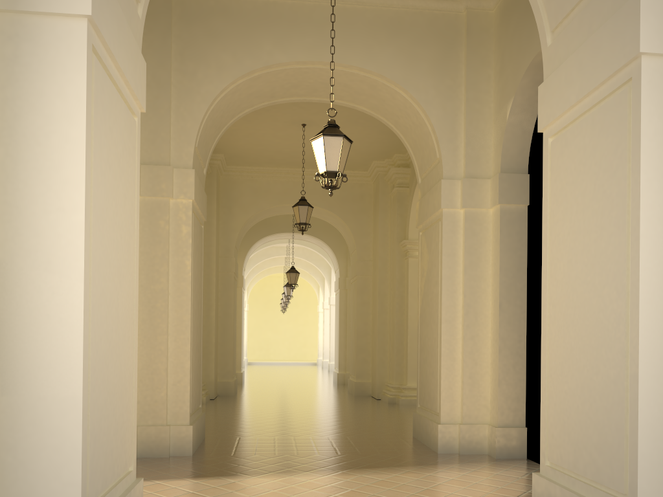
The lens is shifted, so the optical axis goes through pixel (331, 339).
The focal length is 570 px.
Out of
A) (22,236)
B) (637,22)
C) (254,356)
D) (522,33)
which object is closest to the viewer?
(22,236)

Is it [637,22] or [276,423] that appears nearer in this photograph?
[637,22]

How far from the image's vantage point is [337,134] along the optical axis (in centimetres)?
638

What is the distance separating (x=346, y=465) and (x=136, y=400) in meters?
3.35

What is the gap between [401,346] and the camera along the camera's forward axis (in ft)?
49.5

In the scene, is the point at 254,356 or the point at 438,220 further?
the point at 254,356

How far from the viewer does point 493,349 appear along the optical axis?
322 inches

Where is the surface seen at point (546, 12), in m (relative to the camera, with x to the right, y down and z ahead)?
(1.92, -2.93, 5.08)

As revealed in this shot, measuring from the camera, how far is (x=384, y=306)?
15.8 meters

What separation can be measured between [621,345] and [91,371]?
11.8ft

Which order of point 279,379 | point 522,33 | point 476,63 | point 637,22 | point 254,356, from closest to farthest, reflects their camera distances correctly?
point 637,22, point 522,33, point 476,63, point 279,379, point 254,356

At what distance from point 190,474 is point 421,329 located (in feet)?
14.8

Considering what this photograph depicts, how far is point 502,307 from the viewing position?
26.2 feet

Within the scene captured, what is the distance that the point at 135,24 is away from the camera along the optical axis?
4.62 metres

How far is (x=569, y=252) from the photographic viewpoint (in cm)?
473

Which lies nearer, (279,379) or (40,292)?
(40,292)

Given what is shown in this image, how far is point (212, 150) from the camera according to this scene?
9254 millimetres

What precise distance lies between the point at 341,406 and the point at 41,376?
10.9m

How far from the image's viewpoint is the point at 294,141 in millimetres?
14146

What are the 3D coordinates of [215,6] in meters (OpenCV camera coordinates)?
(-1.63, -4.68, 7.97)

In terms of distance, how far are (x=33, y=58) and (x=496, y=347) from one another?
6.47 m

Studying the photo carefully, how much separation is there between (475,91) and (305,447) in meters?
5.82

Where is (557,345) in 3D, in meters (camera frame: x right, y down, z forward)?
(1.96, 0.05, 4.90)
